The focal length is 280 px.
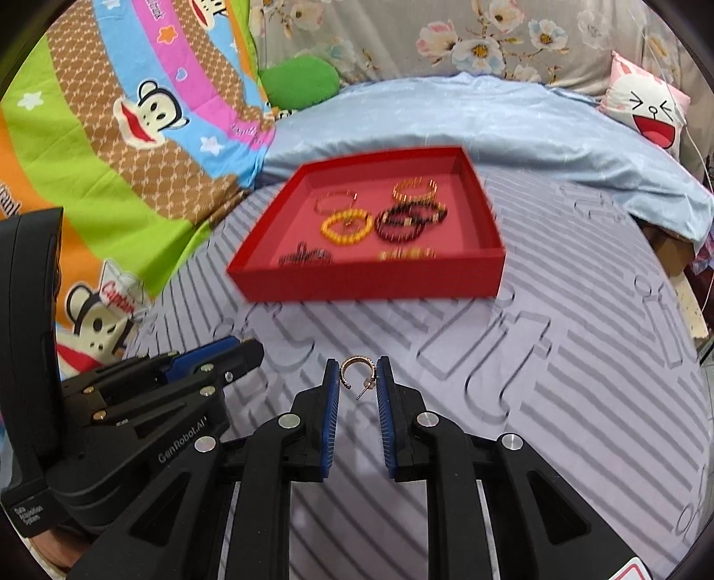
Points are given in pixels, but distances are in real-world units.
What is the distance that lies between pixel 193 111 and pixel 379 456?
2.529 ft

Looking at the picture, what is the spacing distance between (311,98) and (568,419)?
119.4 centimetres

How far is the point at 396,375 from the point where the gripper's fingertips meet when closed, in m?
0.07

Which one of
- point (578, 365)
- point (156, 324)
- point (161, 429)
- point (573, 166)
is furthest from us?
point (573, 166)

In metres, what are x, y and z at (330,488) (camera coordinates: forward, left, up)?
(0.148, 0.018, -0.121)

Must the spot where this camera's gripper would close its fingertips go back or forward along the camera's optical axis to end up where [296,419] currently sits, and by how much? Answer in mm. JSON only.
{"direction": "back", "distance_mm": 51}

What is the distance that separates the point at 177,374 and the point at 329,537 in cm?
13.6

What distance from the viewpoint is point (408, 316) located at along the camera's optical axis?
220 millimetres

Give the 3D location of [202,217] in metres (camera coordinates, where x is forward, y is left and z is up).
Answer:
(0.429, 0.282, 0.150)

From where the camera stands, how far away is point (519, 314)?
0.20 metres

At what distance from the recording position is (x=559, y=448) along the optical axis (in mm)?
123

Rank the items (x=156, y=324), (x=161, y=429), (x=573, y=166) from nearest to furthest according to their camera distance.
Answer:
(x=161, y=429), (x=156, y=324), (x=573, y=166)

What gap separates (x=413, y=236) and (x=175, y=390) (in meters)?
0.25

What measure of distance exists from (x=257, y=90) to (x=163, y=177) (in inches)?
21.39

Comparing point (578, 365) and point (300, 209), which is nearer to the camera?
point (578, 365)

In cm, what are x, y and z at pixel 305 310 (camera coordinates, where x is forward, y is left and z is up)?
(25.1, 4.9, -0.9)

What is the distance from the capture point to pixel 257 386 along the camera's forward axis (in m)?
0.21

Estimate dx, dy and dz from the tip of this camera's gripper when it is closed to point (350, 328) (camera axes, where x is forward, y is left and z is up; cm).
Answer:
(9.7, 0.7, 1.4)

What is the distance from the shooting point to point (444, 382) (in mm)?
178

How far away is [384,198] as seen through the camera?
0.35m

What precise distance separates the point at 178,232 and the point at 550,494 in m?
0.53

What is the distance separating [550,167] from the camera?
1.192 ft

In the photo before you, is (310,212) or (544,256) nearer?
(544,256)

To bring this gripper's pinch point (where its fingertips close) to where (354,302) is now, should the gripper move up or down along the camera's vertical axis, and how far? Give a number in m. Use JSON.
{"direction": "up", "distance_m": 0.035}

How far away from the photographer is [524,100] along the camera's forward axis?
58.2 centimetres

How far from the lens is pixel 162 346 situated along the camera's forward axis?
0.863 feet

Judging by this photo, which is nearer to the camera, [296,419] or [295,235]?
[296,419]
